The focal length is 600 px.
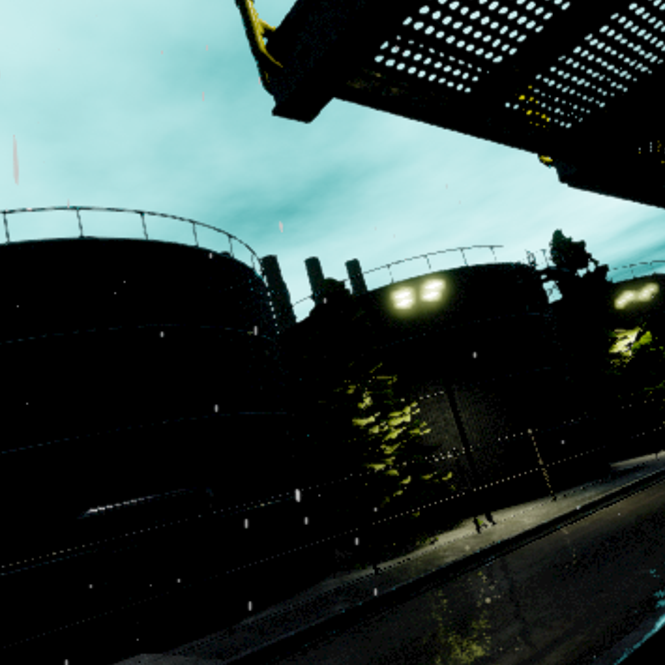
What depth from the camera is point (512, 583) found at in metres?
13.2

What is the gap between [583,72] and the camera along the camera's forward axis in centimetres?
438

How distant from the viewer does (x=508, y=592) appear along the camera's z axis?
12.5 metres

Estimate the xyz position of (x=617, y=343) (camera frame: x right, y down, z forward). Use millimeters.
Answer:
(19128, 817, 40663)

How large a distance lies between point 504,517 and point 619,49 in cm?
2306

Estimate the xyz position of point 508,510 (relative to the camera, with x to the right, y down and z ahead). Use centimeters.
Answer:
(790, 806, 2697)

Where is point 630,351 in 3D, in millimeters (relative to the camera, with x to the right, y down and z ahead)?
(19686, 1301, 40005)

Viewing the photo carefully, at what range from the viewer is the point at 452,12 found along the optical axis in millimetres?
3445

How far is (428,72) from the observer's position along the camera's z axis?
390 cm

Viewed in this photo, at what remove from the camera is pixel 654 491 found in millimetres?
21449

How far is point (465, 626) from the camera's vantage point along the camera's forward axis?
1082 cm

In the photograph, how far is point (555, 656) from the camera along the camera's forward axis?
821cm

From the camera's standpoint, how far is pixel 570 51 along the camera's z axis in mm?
4102
